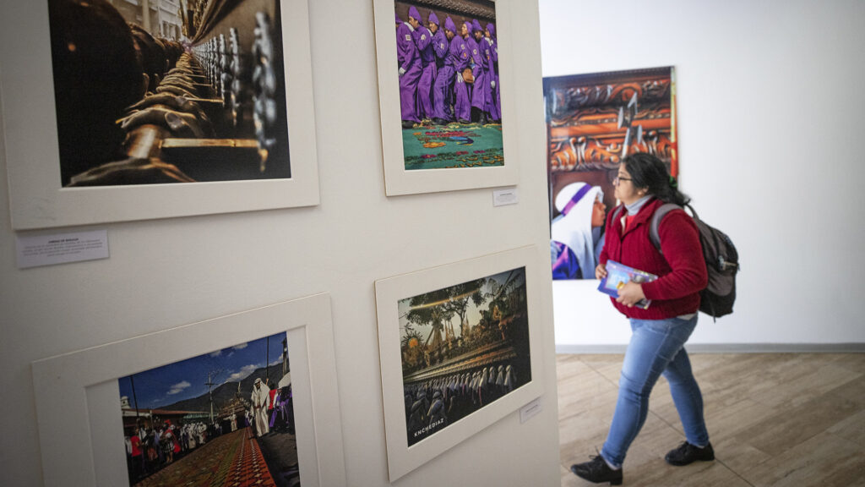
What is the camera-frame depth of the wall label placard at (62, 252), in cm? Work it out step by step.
Edges: (16, 253), (109, 245)
Actual span across the line of sight ≈ 16.9 cm
Span in pixels = √((109 − 16)² + (253 − 245)²) = 93 px
Focal length ≈ 510 px
Distance = focal length × actual span / span in pixels = 510 × 16.9 / 93 = 92.7 cm
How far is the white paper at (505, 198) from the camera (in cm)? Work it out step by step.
Edges: (492, 199), (518, 195)
Actual span across the line of sight ≈ 8.9 cm
Span in pixels = √((518 − 492)² + (199 − 195)²) = 26 px
Distance = focal length × actual span / span in pixels = 510 × 8.9 / 26 = 174.6 cm
